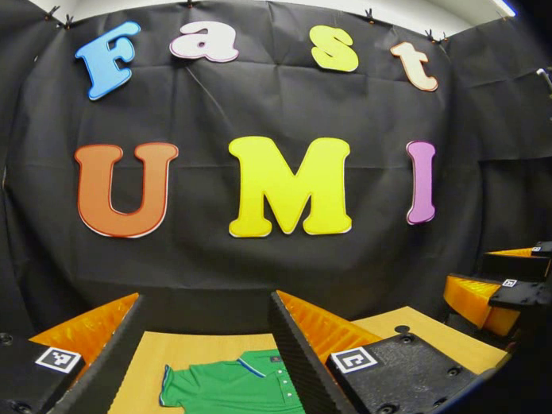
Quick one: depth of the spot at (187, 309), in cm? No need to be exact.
61 cm
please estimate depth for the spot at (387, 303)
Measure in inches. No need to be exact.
29 in
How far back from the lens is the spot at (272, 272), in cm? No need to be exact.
65 cm
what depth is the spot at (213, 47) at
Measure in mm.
657 mm
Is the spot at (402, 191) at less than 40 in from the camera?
yep
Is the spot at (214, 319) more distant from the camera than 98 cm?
nope
